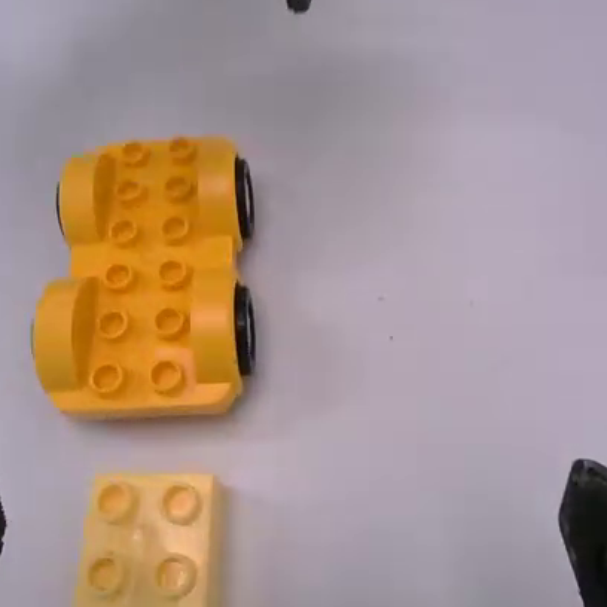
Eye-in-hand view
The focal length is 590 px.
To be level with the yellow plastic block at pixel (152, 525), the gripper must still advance 0.036 m.
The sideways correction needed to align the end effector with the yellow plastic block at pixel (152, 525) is 0.032 m to the left.
